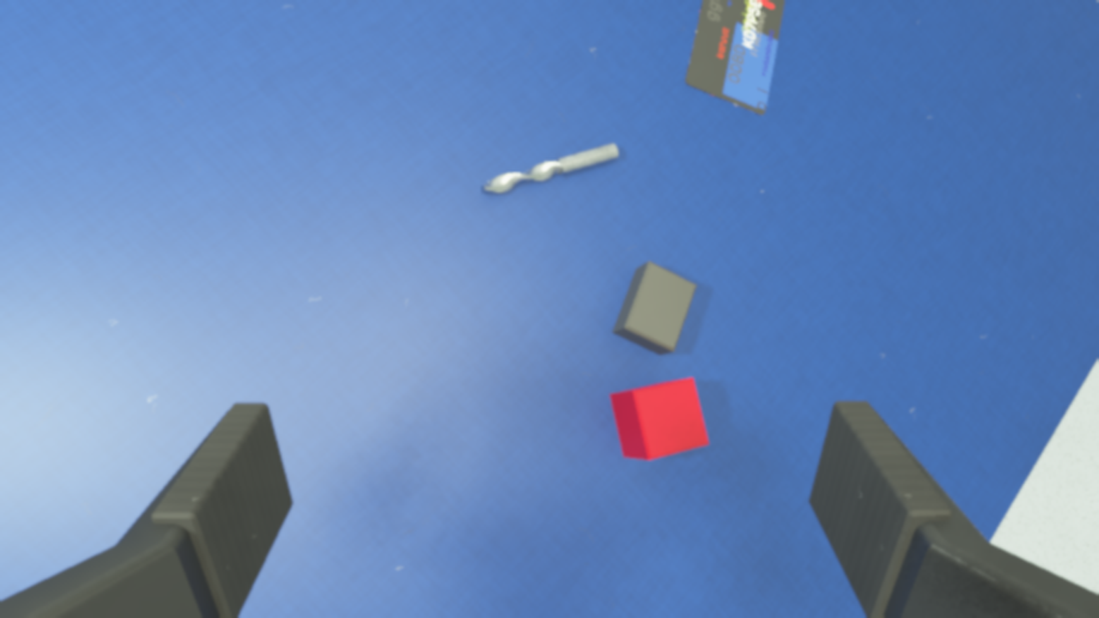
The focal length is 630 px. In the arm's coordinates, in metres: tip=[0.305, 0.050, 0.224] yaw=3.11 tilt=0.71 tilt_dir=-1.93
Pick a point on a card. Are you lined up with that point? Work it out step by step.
Card: pixel (735, 50)
Spot straight below the gripper: (438, 437)
Offset right in the picture ≈ 0.171 m
Offset up in the picture ≈ 0.228 m
Picture right, in the arm's axes = (cos(yaw), sin(yaw)) = (cos(3.11), sin(3.11)) = (-1.000, 0.032)
Picture up, in the arm's axes = (-sin(yaw), cos(yaw)) = (-0.032, -1.000)
Move = offset right * picture right + offset up * picture up = 0.171 * (-1.000, 0.032) + 0.228 * (-0.032, -1.000) = (-0.178, -0.223) m
New position = tip + move = (0.305, 0.050) + (-0.178, -0.223) = (0.127, -0.173) m
Distance to move = sqrt((-0.178)^2 + (-0.223)^2) = 0.285 m
Lined up (within 0.02 m)? 0.285 >= 0.02, so no
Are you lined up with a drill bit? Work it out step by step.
Drill bit: pixel (553, 169)
Spot straight below the gripper: (438, 437)
Offset right in the picture ≈ 0.054 m
Offset up in the picture ≈ 0.136 m
Picture right, in the arm's axes = (cos(yaw), sin(yaw)) = (cos(3.11), sin(3.11)) = (-1.000, 0.032)
Picture up, in the arm's axes = (-sin(yaw), cos(yaw)) = (-0.032, -1.000)
Move = offset right * picture right + offset up * picture up = 0.054 * (-1.000, 0.032) + 0.136 * (-0.032, -1.000) = (-0.058, -0.134) m
New position = tip + move = (0.305, 0.050) + (-0.058, -0.134) = (0.247, -0.084) m
Distance to move = sqrt((-0.058)^2 + (-0.134)^2) = 0.146 m
Lined up (within 0.02 m)? 0.146 >= 0.02, so no
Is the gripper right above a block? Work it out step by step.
Block: pixel (658, 419)
Spot straight below the gripper: (438, 437)
Offset right in the picture ≈ 0.097 m
Offset up in the picture ≈ 0.008 m
Picture right, in the arm's axes = (cos(yaw), sin(yaw)) = (cos(3.11), sin(3.11)) = (-1.000, 0.032)
Picture up, in the arm's axes = (-sin(yaw), cos(yaw)) = (-0.032, -1.000)
Move = offset right * picture right + offset up * picture up = 0.097 * (-1.000, 0.032) + 0.008 * (-0.032, -1.000) = (-0.097, -0.005) m
New position = tip + move = (0.305, 0.050) + (-0.097, -0.005) = (0.208, 0.045) m
Distance to move = sqrt((-0.097)^2 + (-0.005)^2) = 0.097 m
Lined up (within 0.02 m)? 0.097 >= 0.02, so no
